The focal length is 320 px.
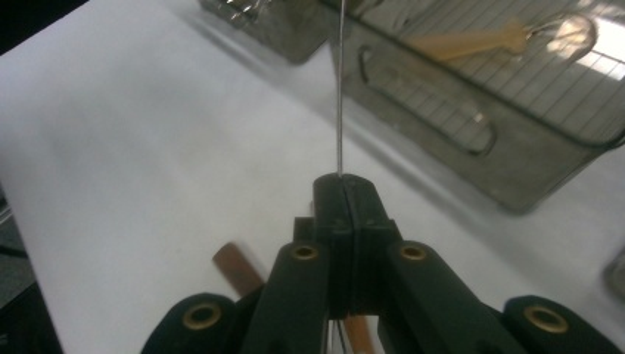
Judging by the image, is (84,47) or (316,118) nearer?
(316,118)

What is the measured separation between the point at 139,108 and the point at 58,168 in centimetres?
8.1

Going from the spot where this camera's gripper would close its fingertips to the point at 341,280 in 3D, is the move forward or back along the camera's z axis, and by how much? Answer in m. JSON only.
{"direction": "back", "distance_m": 0.037}

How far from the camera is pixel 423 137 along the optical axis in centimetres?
19.1

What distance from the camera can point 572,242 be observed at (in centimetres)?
16.6

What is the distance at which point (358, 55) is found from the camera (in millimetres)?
180

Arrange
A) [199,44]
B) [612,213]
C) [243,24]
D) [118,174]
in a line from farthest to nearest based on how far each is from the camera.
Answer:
[199,44]
[243,24]
[118,174]
[612,213]

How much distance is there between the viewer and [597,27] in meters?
0.217

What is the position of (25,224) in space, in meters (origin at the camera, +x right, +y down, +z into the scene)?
(-0.219, 0.037, 0.243)

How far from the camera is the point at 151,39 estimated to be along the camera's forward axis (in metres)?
0.312

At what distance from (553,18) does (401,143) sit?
0.491 feet

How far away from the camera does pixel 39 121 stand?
29.1 cm

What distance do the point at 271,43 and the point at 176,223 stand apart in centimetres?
15.6

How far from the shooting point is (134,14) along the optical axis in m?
0.336

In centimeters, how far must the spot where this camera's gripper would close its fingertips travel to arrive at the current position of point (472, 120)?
7.9

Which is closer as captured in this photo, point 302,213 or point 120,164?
point 302,213

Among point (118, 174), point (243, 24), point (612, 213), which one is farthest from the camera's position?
point (243, 24)

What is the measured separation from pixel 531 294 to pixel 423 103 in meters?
0.111

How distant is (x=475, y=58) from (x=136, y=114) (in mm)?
270

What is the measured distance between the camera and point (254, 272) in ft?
0.603

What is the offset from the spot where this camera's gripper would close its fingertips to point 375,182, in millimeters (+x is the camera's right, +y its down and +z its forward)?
(31, -3, 90)

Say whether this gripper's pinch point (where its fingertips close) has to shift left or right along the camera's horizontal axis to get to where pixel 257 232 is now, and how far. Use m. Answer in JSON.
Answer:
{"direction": "left", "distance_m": 0.044}

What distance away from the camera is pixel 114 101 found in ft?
0.932

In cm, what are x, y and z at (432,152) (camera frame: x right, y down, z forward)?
(7.4, -1.5, 19.6)

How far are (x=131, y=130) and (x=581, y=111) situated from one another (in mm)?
322

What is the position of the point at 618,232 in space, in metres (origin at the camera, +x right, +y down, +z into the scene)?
(0.158, 0.028, 0.164)
